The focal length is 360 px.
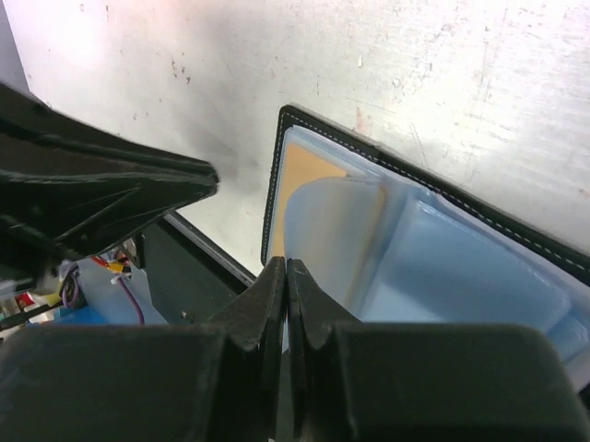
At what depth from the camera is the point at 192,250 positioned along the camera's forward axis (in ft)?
1.041

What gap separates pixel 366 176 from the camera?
0.493ft

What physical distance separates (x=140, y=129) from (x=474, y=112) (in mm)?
268

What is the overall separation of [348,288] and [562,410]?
0.485 ft

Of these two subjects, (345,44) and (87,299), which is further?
(87,299)

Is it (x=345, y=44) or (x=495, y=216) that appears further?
(x=345, y=44)

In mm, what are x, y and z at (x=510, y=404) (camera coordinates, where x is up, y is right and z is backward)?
(-15, 18, -29)

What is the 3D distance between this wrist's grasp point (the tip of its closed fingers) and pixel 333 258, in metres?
0.035

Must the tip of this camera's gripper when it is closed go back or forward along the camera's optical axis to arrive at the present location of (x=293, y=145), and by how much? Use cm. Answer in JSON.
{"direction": "forward", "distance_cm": 2.4}

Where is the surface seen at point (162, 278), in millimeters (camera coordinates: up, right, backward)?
(-62, -138, -384)

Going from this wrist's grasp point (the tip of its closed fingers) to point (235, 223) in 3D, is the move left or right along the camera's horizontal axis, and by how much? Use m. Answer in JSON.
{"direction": "left", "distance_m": 0.036}

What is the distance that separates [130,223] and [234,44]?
10.8 cm

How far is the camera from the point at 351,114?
15.1cm

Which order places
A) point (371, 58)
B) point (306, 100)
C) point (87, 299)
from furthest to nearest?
point (87, 299) → point (306, 100) → point (371, 58)

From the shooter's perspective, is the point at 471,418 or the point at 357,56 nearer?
the point at 471,418

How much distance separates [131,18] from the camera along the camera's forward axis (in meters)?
0.253

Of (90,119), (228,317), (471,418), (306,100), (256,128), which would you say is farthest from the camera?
(90,119)

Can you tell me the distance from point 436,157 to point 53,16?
1.351 ft

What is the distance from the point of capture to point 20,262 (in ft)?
0.559

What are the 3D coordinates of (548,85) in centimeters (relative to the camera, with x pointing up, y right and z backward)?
(3.8, 7.2, -10.1)

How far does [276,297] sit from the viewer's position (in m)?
0.101

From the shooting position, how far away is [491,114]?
0.113m

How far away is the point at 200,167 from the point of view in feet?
0.600

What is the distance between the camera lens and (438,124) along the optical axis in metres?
0.126

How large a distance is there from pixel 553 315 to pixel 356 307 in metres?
0.082

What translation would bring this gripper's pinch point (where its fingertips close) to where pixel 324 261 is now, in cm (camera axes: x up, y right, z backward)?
(-0.2, 1.9, -3.1)

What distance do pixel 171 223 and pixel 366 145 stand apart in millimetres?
241
